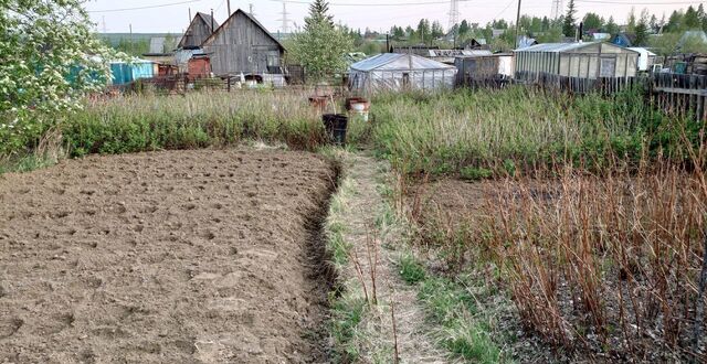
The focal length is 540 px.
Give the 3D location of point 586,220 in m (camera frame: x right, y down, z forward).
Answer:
(1.13, 0.18, 2.63)

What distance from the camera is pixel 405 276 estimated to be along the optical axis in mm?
3650

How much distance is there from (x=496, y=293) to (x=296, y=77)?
75.4 feet

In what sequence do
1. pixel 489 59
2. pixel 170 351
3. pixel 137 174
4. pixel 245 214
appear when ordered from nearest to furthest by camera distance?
pixel 170 351 → pixel 245 214 → pixel 137 174 → pixel 489 59

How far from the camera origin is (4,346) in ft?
8.81

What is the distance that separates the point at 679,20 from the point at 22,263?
8805 centimetres

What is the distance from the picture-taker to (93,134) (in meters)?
8.34

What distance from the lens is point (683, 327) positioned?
2572 millimetres

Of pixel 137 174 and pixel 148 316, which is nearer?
pixel 148 316

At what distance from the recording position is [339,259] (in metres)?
3.90

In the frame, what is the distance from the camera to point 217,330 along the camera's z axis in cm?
291

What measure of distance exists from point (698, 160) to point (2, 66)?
6017 millimetres

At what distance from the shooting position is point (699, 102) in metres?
7.98

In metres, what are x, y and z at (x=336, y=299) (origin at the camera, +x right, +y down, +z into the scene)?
(-0.11, 0.74, 3.44)

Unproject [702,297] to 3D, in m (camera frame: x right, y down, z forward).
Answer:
(1.47, 0.49, 2.29)

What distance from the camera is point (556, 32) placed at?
67188 mm

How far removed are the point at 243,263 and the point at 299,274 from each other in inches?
15.8

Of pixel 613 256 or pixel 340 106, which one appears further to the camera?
pixel 340 106

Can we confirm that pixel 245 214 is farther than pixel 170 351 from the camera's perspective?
Yes

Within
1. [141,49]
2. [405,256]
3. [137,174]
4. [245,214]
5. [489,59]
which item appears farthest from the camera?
[141,49]

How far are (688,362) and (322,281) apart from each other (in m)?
2.21

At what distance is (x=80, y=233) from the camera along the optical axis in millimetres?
4375

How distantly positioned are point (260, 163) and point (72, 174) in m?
2.27
